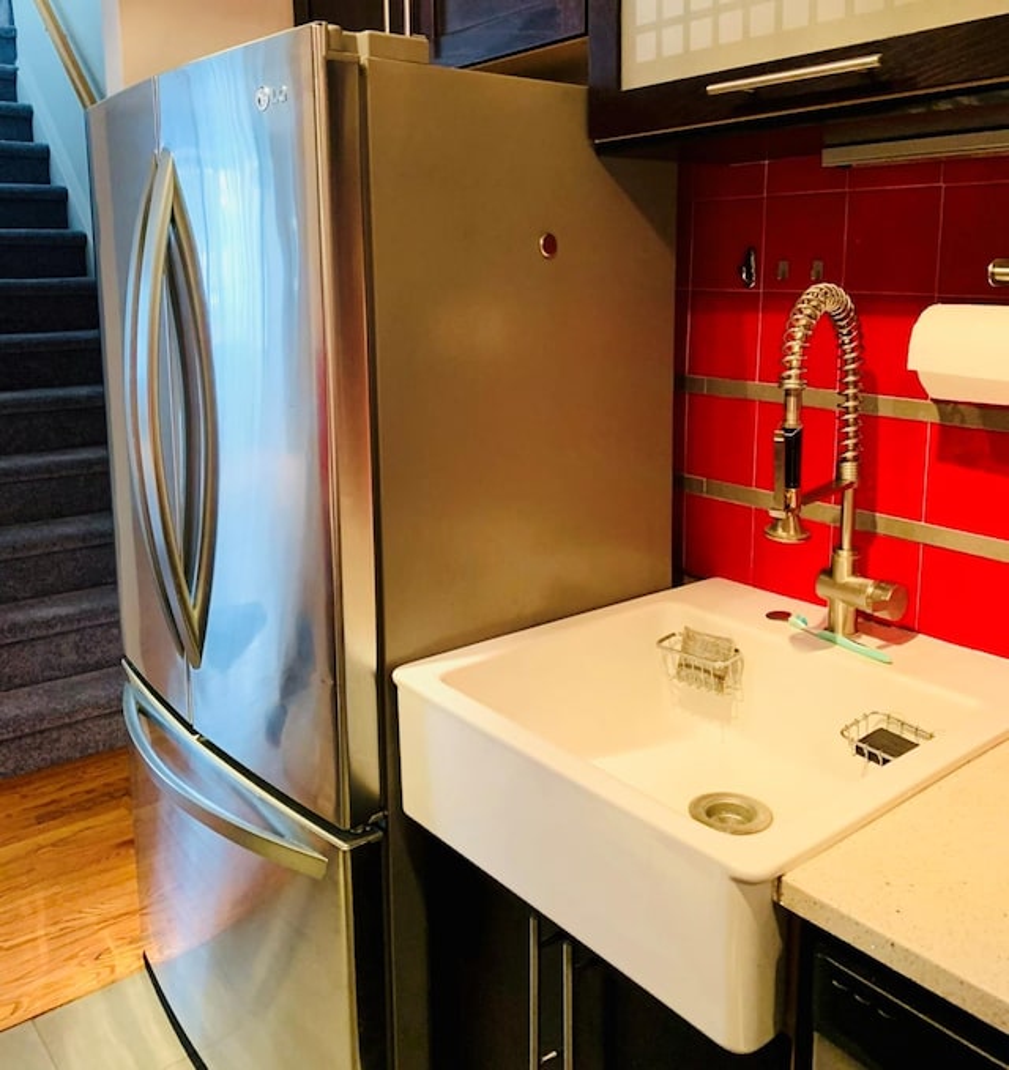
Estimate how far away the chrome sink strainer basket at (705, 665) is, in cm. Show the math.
Edges: (656, 645), (743, 669)
Actual size ≈ 12.3 cm
Size in pixels = √((743 − 656)² + (669 − 645)²) = 90 px
Focal length ≈ 1120 px
Depth = focal length × actual size ÷ size in pixels = 1120 × 12.3 ÷ 90 = 153.1 cm
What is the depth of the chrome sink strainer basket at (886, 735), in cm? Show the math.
Edges: (840, 735), (933, 735)
Actual size ≈ 10.7 cm
Size in pixels = 933 − 840 = 93 px
Depth = focal length × actual size ÷ size in pixels = 1120 × 10.7 ÷ 93 = 128.9 cm
